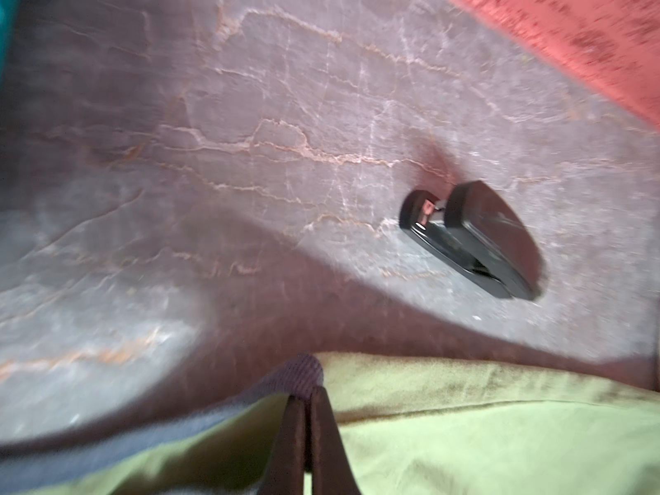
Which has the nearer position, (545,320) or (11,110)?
(11,110)

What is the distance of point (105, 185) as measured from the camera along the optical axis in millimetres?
123

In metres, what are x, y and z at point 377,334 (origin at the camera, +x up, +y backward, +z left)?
(-0.052, -0.182, -0.030)

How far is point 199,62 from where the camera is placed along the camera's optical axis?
14.2 cm

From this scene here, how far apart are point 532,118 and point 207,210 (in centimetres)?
27.5

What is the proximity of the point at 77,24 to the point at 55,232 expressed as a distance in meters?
0.091

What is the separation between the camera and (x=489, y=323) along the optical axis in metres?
0.223

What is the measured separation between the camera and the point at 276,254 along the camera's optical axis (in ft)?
0.511

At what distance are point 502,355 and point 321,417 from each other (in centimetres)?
20.4

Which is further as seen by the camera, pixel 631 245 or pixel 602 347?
pixel 631 245

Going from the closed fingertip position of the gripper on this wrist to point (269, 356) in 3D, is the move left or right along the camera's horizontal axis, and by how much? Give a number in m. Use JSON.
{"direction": "left", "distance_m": 0.025}

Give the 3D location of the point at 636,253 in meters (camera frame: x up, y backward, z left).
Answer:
(-0.006, -0.312, -0.312)

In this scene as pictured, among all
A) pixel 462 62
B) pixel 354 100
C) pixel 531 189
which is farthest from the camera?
pixel 531 189

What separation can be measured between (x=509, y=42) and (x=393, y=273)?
213 millimetres

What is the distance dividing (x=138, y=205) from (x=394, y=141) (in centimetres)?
15.8

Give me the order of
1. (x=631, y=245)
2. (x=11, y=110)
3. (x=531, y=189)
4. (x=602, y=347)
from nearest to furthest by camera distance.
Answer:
(x=11, y=110) < (x=531, y=189) < (x=602, y=347) < (x=631, y=245)

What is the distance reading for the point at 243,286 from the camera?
148 millimetres

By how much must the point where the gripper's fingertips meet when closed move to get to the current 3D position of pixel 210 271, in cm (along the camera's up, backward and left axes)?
(3.8, -4.7, 5.4)

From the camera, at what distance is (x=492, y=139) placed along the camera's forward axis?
0.758 ft

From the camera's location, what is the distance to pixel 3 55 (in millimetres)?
99

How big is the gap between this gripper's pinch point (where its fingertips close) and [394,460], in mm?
127

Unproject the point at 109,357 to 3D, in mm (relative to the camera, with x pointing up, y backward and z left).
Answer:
(-48, -121, 103)

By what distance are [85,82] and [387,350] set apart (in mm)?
212

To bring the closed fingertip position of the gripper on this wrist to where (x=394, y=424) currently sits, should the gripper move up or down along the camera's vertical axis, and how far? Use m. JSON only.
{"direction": "down", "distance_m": 0.055}

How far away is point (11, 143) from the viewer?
0.354ft

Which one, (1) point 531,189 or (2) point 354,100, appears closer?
(2) point 354,100

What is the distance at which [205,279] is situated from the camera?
140 mm
